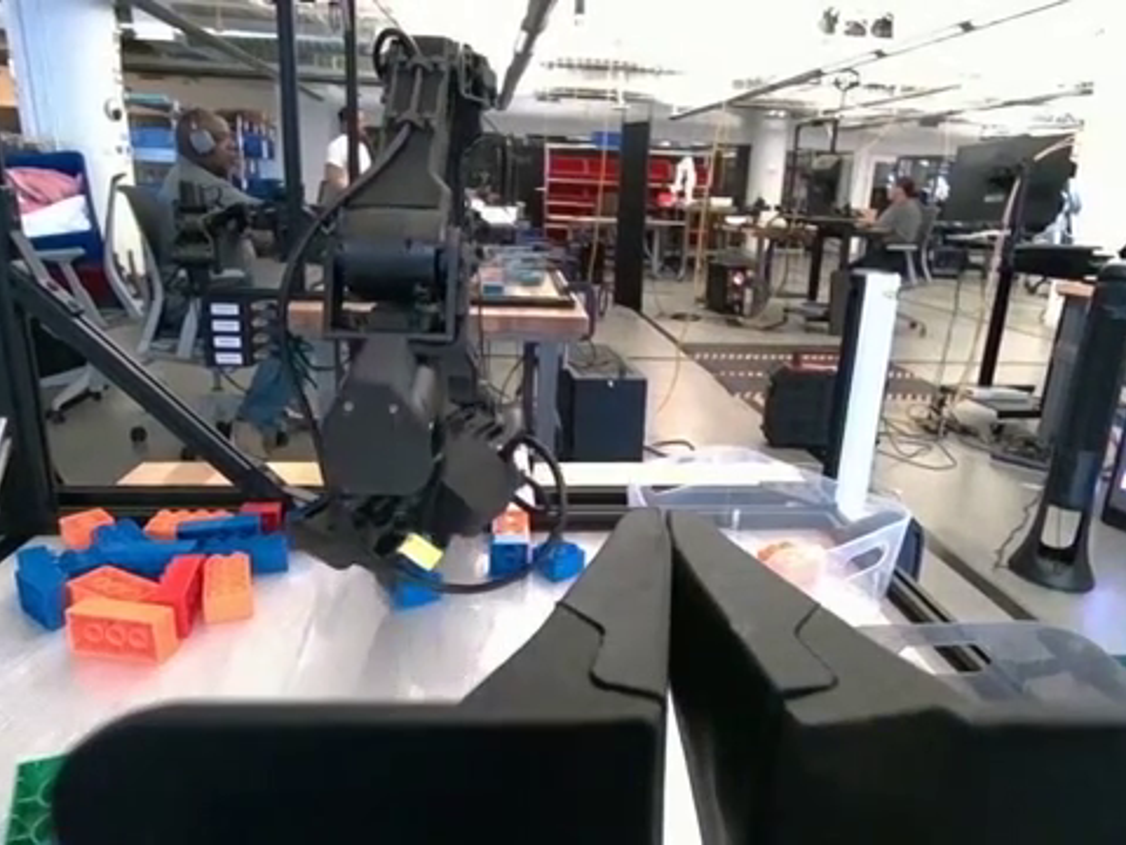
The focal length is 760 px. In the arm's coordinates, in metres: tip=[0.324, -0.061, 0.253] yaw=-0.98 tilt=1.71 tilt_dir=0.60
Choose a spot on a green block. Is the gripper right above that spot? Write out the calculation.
Green block: at (31, 799)
Going straight down, the gripper lands: below the image
Gap right in the image ~ -0.248 m
Gap up in the image ~ 0.195 m
Image right, in the arm's axes = (cos(yaw), sin(yaw)) = (cos(-0.98), sin(-0.98)) = (0.557, -0.830)
Image up, in the arm's axes = (-sin(yaw), cos(yaw)) = (0.830, 0.557)
Move = gap right * image right + gap up * image up = -0.248 * (0.557, -0.830) + 0.195 * (0.830, 0.557) = (0.024, 0.314) m
Goal = tip + move = (0.324, -0.061) + (0.024, 0.314) = (0.348, 0.253) m
Distance to move = sqrt(0.024**2 + 0.314**2) = 0.315 m
Lined up (within 0.02 m)? 0.315 >= 0.02, so no
